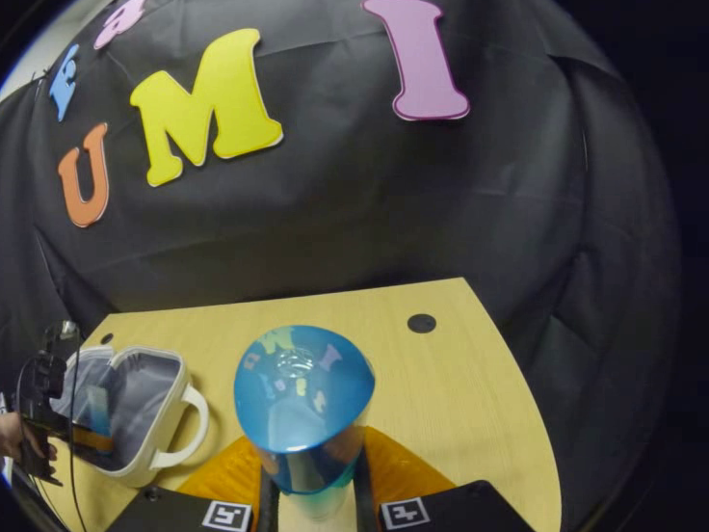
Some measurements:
The range from the camera to the spot at pixel (315,100) is 55.1 cm.
Of the two, the spot at pixel (199,172) and the spot at pixel (449,241), the farther is the spot at pixel (449,241).
Depth-wise, the spot at pixel (494,211) exceeds the spot at pixel (471,362) by 18.9 cm.
The spot at pixel (449,241) lies at a distance from the spot at pixel (529,415) of about 45.6 cm.
Comparing how far the spot at pixel (89,128) and the spot at pixel (529,415) are from the camera, the farther is the spot at pixel (89,128).
